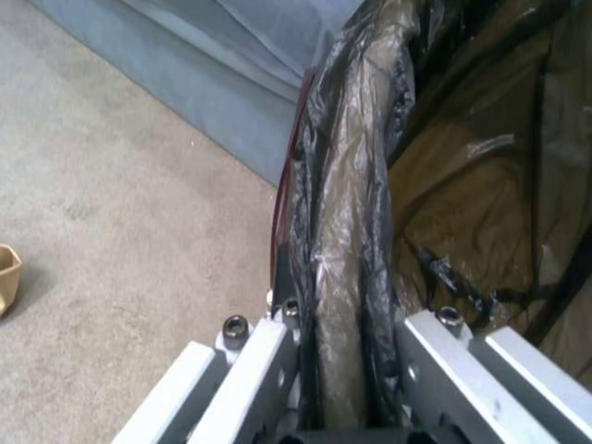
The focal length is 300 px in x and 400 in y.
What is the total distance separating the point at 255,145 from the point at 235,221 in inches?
4.87

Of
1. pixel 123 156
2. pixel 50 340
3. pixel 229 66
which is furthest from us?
pixel 123 156

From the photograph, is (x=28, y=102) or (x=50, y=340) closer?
(x=50, y=340)

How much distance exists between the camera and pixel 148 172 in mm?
617

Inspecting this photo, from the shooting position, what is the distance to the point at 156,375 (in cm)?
40.3

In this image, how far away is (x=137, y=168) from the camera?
2.033 feet

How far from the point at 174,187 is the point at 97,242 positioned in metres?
0.15

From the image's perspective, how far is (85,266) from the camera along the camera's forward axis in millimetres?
481

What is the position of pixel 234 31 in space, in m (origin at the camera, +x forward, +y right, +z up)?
(0.485, -0.098, 0.236)

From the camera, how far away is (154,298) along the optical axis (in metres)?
0.47

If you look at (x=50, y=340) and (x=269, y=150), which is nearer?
(x=50, y=340)

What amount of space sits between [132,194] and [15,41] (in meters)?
0.63

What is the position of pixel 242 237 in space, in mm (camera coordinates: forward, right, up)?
(555, -97, -15)

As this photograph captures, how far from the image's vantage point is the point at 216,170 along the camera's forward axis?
2.130 ft

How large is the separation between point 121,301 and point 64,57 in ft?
2.24

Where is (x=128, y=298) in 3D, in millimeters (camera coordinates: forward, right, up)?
(459, -254, -82)

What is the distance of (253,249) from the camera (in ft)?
1.78

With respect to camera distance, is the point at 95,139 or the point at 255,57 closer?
the point at 255,57

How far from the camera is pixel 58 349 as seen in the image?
1.329 ft

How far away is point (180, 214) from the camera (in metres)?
0.57

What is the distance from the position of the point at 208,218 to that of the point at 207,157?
147 mm

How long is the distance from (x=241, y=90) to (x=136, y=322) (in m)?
0.34

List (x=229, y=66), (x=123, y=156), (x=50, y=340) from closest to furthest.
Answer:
(x=50, y=340)
(x=229, y=66)
(x=123, y=156)
